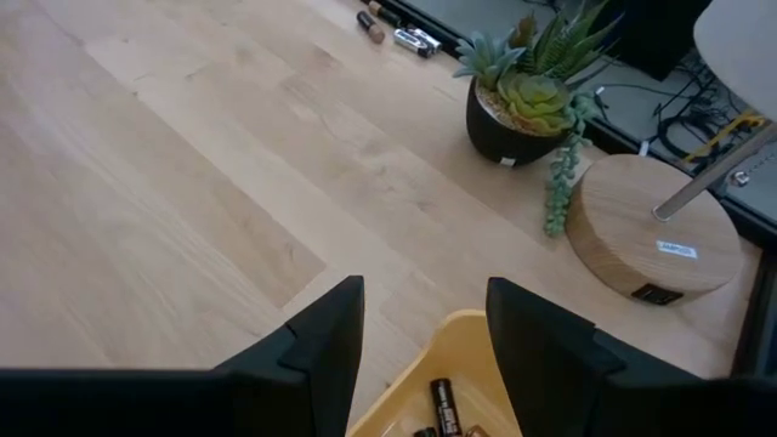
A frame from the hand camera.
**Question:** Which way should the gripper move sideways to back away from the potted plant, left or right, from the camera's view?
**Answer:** left

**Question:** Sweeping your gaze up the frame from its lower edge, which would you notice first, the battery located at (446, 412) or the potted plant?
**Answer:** the battery

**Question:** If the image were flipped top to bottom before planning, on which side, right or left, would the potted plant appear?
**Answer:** right

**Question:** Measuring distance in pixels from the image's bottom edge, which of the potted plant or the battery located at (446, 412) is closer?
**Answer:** the battery

